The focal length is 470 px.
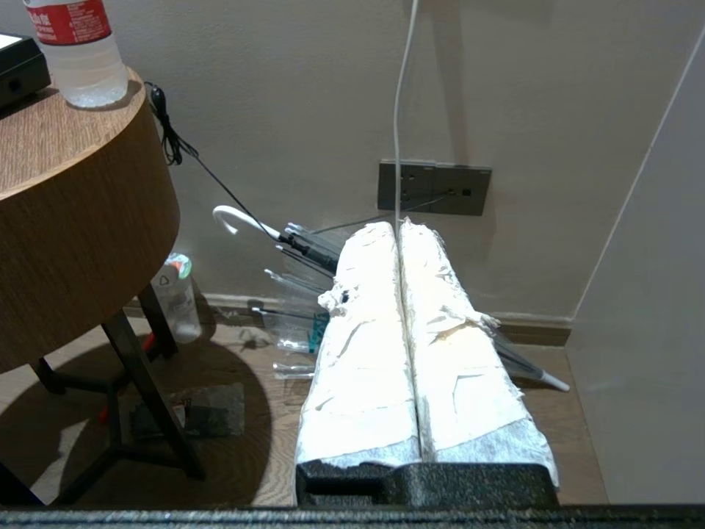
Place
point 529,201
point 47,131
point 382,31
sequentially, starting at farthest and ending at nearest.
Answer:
point 529,201 → point 382,31 → point 47,131

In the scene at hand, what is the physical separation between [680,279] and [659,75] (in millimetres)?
274

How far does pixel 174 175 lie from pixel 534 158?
59.3 cm

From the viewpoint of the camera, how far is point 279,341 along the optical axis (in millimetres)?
856

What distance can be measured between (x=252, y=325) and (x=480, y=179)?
0.579 metres

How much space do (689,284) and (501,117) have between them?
13.01 inches

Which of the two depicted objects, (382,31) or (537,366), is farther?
(537,366)

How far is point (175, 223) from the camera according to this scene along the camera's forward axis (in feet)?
1.803

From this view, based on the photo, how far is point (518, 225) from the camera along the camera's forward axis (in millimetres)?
816

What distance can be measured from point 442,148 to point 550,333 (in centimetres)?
49.9

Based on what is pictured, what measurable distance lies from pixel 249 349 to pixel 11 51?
2.213 ft

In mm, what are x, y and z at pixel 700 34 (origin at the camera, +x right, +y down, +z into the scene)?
(436, -289, 587)

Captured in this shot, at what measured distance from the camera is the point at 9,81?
46.2 cm

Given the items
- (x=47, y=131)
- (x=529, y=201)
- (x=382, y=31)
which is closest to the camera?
(x=47, y=131)

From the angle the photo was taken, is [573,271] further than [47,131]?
Yes

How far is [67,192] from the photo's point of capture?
0.385 m

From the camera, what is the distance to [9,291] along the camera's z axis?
38.0 centimetres

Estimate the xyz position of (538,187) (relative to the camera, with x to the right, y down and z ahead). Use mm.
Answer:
(299, -124, 761)

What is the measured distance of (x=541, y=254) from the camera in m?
0.859

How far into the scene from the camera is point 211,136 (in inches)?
29.52

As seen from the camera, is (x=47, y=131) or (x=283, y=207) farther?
(x=283, y=207)

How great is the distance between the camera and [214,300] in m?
1.031

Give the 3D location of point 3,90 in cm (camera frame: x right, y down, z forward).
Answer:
(-34.2, -17.0, 45.7)
